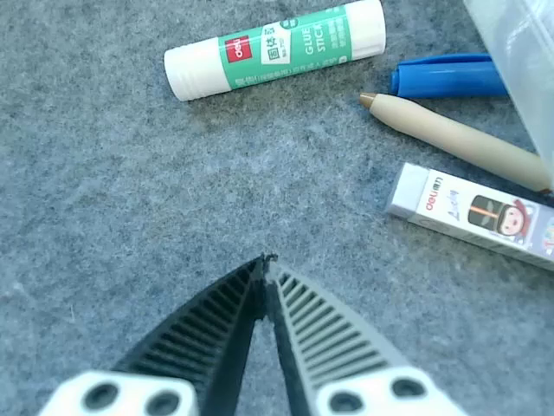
From where this photo was taken, how far away is the beige pen at 459,139? 14.2 cm.
Checking: how far is the spot at 452,155 from my camera right now? Close to 14.7 cm.
Compute the norm of the vector from the small grey box at 476,216 to the blue pen at 449,77. The distance is about 5.3 cm.
